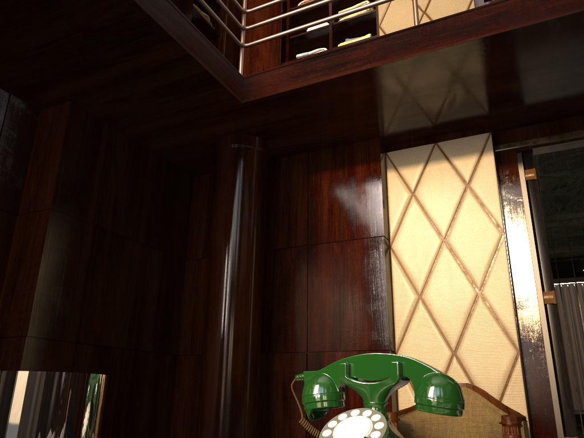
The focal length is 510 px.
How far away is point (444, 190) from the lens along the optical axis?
9.16ft

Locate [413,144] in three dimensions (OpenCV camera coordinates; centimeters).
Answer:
(72, -44, 301)

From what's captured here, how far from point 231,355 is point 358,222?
1.00 metres

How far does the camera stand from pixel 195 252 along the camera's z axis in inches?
131

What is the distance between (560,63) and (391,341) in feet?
5.10

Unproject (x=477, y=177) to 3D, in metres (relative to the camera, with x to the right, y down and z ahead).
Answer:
(1.00, -0.23, 2.74)

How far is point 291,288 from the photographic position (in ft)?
9.61

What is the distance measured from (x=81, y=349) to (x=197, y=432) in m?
0.71

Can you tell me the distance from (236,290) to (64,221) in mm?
928

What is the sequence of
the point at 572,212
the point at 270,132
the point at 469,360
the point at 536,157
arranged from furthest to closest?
the point at 572,212 → the point at 536,157 → the point at 270,132 → the point at 469,360

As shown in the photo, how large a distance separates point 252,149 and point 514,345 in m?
1.73

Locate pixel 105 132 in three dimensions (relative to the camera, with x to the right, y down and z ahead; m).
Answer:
(-1.05, -0.49, 2.85)

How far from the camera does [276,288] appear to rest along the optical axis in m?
2.97

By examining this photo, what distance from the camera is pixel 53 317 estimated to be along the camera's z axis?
239 cm

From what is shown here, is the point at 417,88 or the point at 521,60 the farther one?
the point at 417,88

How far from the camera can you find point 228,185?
2.88m

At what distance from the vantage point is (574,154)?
3.35 metres

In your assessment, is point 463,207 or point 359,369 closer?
point 359,369

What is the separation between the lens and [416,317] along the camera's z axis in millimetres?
2646

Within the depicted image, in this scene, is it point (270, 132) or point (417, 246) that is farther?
point (270, 132)

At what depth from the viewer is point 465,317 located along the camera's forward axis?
8.33ft

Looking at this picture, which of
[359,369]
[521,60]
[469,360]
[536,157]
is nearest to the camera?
[359,369]

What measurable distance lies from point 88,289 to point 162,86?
3.61 feet
